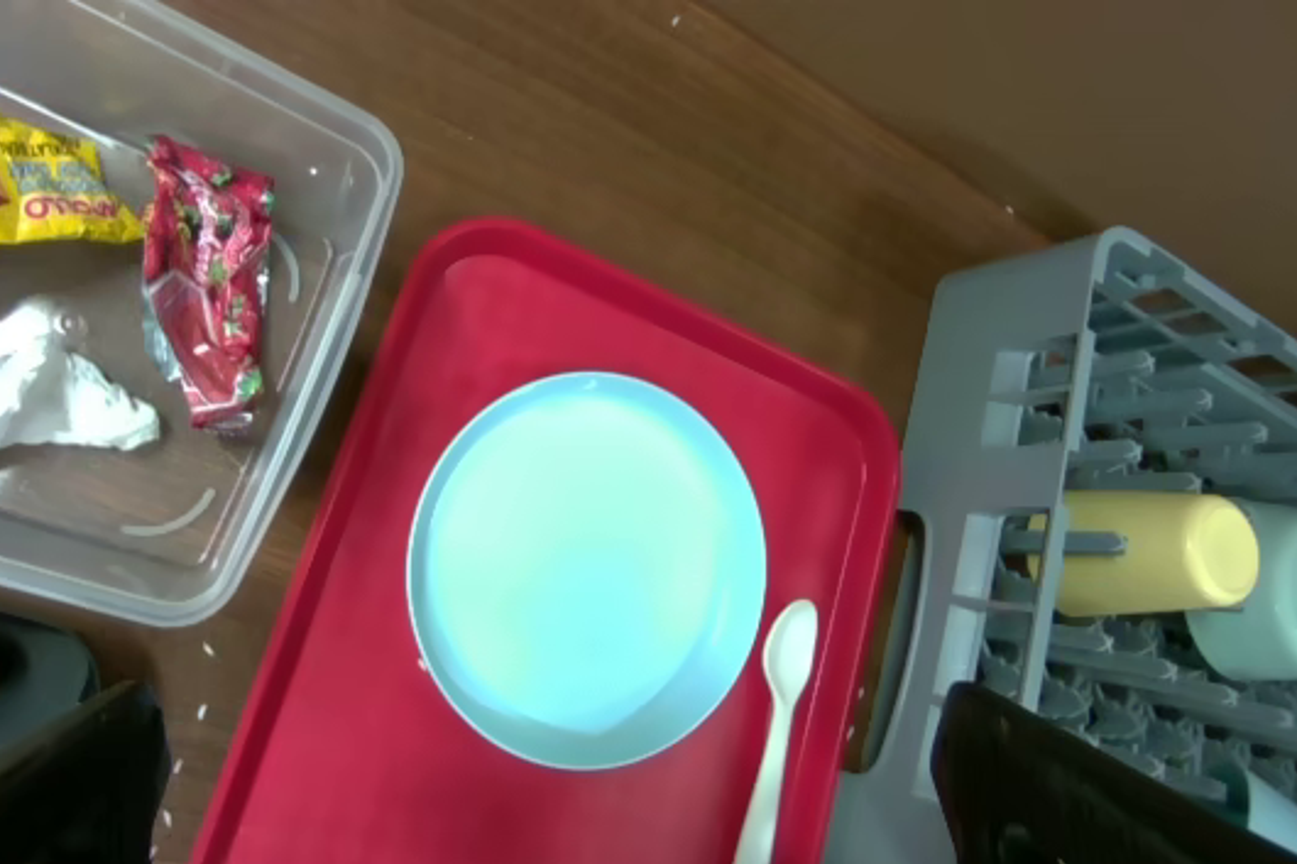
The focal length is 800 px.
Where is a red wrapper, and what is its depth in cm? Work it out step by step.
Location: (209, 211)
Edge pixels: (195, 426), (212, 159)
Size in the image = √((212 − 195)² + (426 − 159)²) = 268 px
True size ≈ 10.9 cm
Distance = focal length × true size ÷ size in the image = 800 × 10.9 ÷ 268 = 32.5 cm
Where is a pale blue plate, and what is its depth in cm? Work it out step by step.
Location: (586, 542)
Edge pixels: (587, 373), (587, 767)
Size in the image = 767 − 373 = 394 px
True size ≈ 18.6 cm
Distance = focal length × true size ÷ size in the image = 800 × 18.6 ÷ 394 = 37.8 cm
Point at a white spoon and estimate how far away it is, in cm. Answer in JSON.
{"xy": [791, 637], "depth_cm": 42.3}
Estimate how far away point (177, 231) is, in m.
0.324
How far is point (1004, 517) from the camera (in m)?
0.409
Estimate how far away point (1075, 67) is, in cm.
42.4
